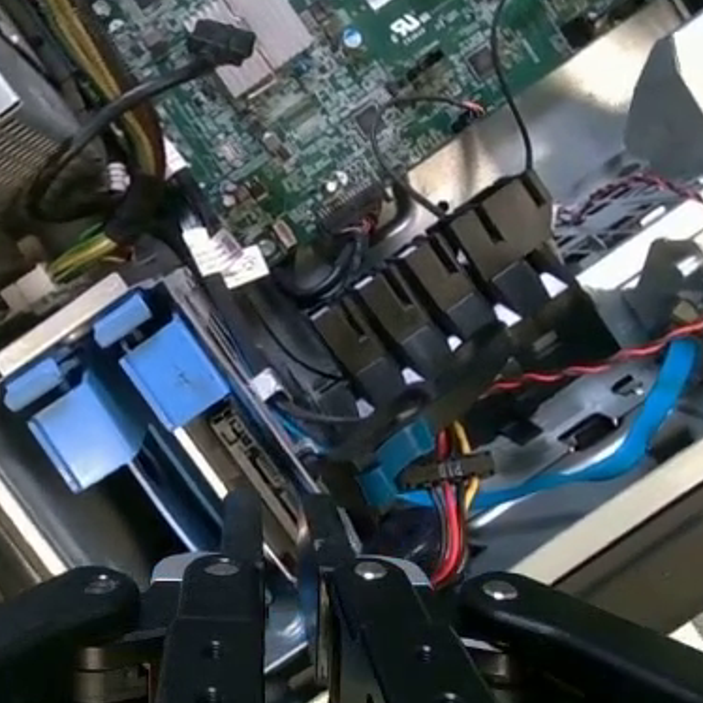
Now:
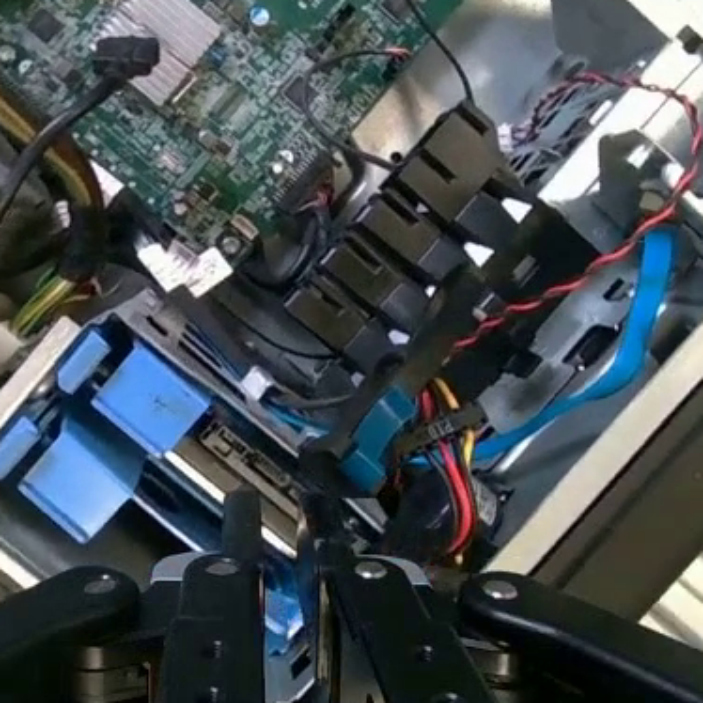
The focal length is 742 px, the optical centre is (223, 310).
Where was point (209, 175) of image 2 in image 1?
[263, 176]
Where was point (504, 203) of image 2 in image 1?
[542, 277]
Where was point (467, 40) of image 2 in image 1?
[538, 114]
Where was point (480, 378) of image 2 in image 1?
[477, 434]
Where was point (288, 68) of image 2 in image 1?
[365, 95]
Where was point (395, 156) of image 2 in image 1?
[443, 205]
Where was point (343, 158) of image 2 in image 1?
[393, 194]
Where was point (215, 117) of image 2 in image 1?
[283, 122]
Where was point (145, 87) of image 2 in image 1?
[227, 76]
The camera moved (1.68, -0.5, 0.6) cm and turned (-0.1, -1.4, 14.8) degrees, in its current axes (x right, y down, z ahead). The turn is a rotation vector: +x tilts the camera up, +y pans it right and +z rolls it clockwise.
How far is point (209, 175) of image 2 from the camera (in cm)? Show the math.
Match in image 1: (263, 176)
Lens distortion: small
Without the rotation = (263, 176) rotated by (0.1, 1.4, -14.8) degrees = (245, 166)
Disparity in x = 245 − 209 = 36 px
Pixels from centre = 245 − 223 = 22 px
Depth = (focal length × move right − pixels from centre × move ahead) / disparity = (742 × 1.68 − 22 × 0.6) / 36 = (1246.56 − 13.2) / 36 = 1233.36 / 36 = 34.3 cm
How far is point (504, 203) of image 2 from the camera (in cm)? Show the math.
Match in image 1: (542, 277)
Lens distortion: small
Without the rotation = (542, 277) rotated by (0.1, 1.4, -14.8) degrees = (544, 192)
Disparity in x = 544 − 504 = 40 px
Pixels from centre = 544 − 223 = 321 px
Depth = (focal length × move right − pixels from centre × move ahead) / disparity = (742 × 1.68 − 321 × 0.6) / 40 = (1246.56 − 192.6) / 40 = 1053.96 / 40 = 26.3 cm
